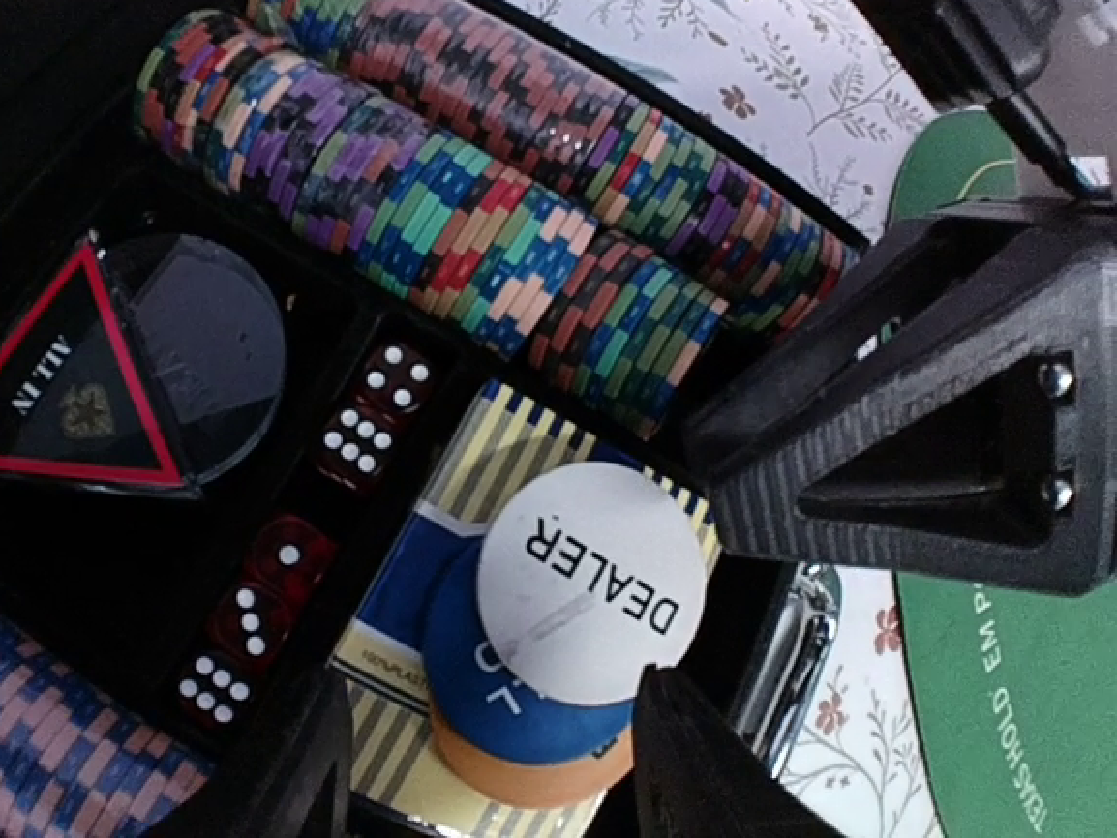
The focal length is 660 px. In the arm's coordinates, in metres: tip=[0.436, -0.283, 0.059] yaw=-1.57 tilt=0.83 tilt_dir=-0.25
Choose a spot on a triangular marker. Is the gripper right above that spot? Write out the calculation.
Triangular marker: pixel (60, 411)
Spot straight below the gripper: (467, 684)
Gap right in the picture ≈ -0.084 m
Gap up in the picture ≈ 0.047 m
Picture right, in the arm's axes = (cos(yaw), sin(yaw)) = (cos(-1.57), sin(-1.57)) = (0.001, -1.000)
Picture up, in the arm's axes = (-sin(yaw), cos(yaw)) = (1.000, 0.001)
Move = gap right · picture right + gap up · picture up = -0.084 · (0.001, -1.000) + 0.047 · (1.000, 0.001) = (0.047, 0.084) m
New position = tip + move = (0.436, -0.283) + (0.047, 0.084) = (0.483, -0.199) m
Distance to move = √(0.047² + 0.084²) = 0.096 m
Lined up (within 0.02 m)? 0.096 ≥ 0.02, so no
